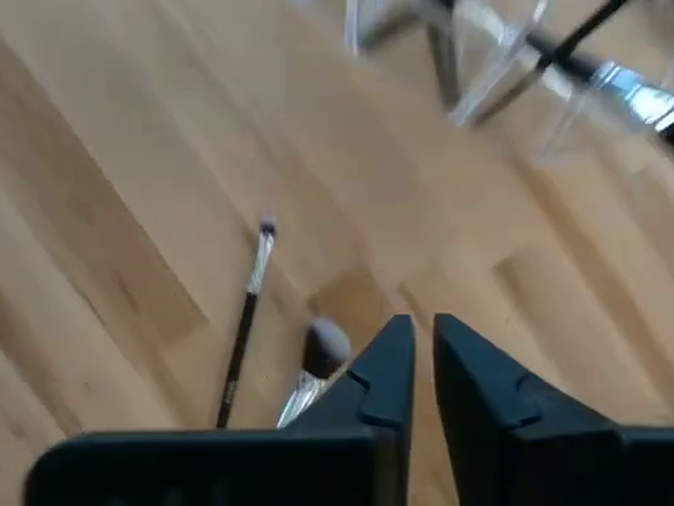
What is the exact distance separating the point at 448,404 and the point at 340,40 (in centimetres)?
20.9

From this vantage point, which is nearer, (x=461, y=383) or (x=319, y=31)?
(x=461, y=383)

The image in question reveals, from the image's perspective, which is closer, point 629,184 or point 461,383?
point 461,383

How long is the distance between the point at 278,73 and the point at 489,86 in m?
0.111

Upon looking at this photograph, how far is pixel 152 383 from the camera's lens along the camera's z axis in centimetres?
23.5

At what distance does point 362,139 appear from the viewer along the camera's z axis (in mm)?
239

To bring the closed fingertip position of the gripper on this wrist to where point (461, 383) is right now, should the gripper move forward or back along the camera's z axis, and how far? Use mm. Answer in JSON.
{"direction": "back", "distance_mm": 31}

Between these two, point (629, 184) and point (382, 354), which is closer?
point (382, 354)

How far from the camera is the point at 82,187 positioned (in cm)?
23.7

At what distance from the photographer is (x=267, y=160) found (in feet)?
0.780

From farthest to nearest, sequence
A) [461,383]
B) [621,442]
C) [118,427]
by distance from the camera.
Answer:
[118,427] → [461,383] → [621,442]

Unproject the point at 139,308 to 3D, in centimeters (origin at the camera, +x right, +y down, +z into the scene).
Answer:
(-9.7, 2.7, 23.6)

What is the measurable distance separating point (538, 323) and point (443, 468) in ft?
0.303

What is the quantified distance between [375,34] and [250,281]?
0.144 meters

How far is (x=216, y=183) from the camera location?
23.7 cm

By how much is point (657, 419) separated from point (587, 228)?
0.378ft

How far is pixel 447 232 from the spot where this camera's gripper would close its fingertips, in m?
0.139

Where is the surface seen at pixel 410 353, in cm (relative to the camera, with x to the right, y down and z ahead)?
(1.4, 1.8, 8.2)

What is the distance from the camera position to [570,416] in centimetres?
5.8

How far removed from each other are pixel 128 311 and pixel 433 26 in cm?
21.4

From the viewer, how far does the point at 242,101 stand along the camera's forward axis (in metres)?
0.238

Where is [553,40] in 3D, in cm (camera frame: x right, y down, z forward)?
(11.8, -11.6, 23.7)

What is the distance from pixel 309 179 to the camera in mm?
238

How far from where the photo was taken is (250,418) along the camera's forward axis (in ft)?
0.772

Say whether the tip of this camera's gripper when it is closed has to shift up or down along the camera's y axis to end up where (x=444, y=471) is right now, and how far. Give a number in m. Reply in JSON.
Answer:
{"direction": "down", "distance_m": 0.097}

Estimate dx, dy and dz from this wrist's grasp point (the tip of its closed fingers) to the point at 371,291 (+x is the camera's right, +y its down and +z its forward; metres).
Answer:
(-0.003, 0.001, 0.130)

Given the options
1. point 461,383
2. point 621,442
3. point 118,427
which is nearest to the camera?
point 621,442
